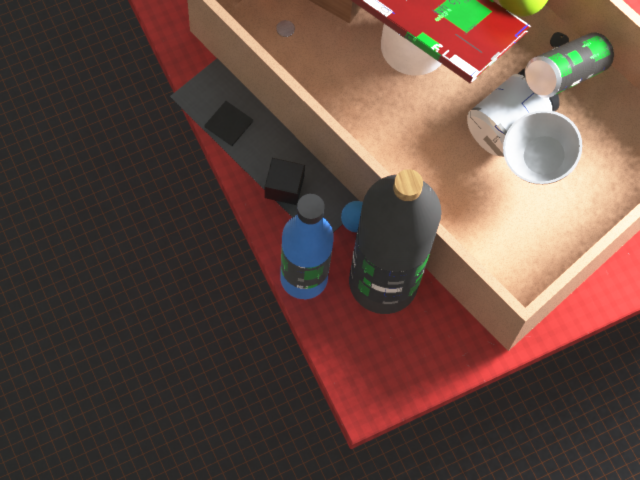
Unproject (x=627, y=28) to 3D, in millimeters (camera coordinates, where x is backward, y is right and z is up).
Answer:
(-1818, 394, 271)

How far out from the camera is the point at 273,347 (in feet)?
8.019

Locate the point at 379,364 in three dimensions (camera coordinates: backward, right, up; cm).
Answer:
(-174.4, 7.3, -15.3)

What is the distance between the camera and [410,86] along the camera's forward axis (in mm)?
1881

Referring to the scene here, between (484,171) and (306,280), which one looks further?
(484,171)

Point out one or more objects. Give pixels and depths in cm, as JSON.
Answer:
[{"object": "can", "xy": [569, 64], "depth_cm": 176.1}, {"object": "bowl", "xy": [542, 147], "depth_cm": 179.5}]

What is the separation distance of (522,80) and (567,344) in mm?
340

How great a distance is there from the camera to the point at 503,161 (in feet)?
6.060

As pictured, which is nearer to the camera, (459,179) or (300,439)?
(459,179)

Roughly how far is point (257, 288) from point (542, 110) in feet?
2.760

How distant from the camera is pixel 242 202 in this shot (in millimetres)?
1814

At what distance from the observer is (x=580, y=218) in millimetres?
1823

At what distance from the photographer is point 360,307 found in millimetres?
1770

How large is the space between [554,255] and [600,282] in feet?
0.219

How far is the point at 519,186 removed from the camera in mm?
1835

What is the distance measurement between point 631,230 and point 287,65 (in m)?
0.499

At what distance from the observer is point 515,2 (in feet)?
5.915

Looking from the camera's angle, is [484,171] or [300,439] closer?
[484,171]
